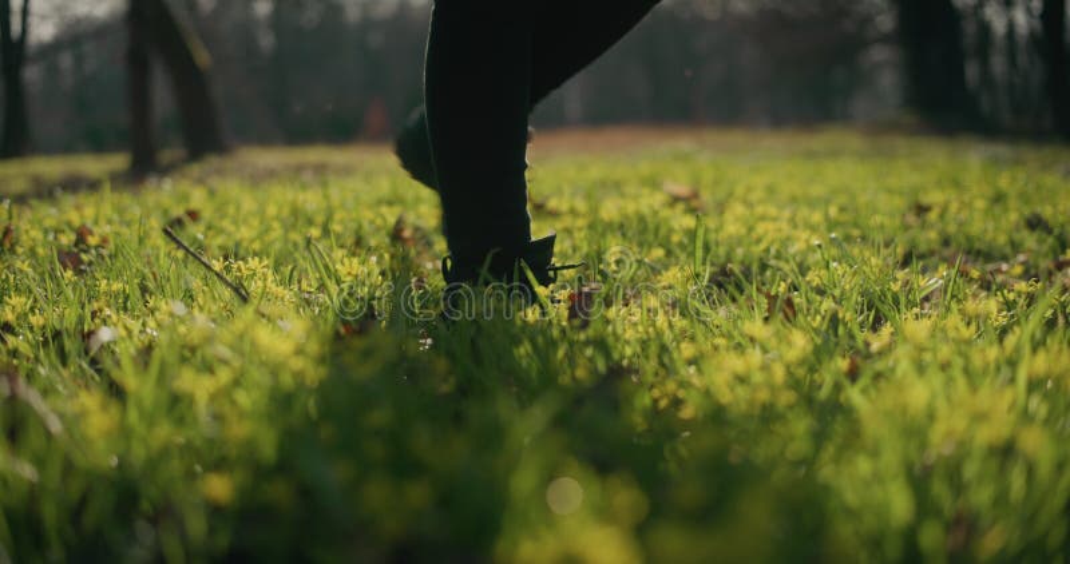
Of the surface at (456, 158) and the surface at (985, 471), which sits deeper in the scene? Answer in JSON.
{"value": "surface at (456, 158)"}
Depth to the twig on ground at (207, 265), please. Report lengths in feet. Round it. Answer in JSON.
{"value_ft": 5}
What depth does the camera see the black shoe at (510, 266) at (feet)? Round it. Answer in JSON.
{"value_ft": 5}
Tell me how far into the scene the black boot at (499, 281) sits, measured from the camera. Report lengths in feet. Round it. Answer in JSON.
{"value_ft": 5}
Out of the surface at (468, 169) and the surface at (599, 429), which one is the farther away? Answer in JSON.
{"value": "surface at (468, 169)"}
